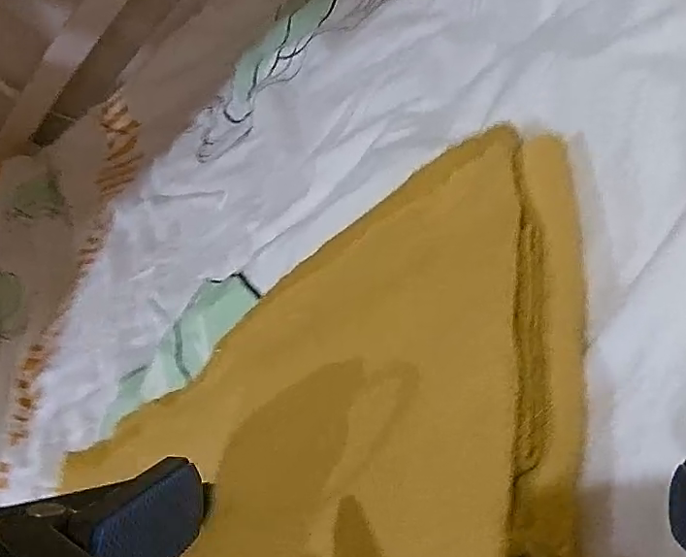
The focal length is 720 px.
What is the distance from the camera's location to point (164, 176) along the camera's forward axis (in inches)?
31.38

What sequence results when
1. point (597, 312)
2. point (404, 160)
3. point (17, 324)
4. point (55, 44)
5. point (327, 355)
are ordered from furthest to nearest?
1. point (55, 44)
2. point (17, 324)
3. point (404, 160)
4. point (327, 355)
5. point (597, 312)

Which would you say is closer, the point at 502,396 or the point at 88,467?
the point at 502,396

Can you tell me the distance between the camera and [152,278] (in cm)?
58.7

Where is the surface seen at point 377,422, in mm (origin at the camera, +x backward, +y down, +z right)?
(-217, 44, 10)

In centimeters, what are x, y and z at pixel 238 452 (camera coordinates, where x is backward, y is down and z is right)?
(-28.4, 6.9, -4.3)

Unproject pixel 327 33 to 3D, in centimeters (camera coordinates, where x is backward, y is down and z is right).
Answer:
(-54.7, -19.1, -1.5)

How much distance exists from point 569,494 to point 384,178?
0.609 feet

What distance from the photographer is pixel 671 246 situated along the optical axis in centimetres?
16.9

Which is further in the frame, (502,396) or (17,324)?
(17,324)

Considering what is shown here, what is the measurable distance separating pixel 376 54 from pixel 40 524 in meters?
0.391

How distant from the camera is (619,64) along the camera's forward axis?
0.742 feet

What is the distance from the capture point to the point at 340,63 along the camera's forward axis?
47.9 centimetres

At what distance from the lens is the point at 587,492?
0.498 feet

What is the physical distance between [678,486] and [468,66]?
0.253 meters

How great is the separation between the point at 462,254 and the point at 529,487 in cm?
9.0

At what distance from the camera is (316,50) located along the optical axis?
0.541 meters

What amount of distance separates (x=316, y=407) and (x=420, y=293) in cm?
5.5

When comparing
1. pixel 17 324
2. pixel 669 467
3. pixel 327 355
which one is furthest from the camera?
pixel 17 324

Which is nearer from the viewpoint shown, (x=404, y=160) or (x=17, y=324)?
(x=404, y=160)

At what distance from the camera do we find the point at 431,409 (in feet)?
0.657

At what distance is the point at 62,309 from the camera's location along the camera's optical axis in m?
0.840

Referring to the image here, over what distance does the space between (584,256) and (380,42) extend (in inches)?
11.38
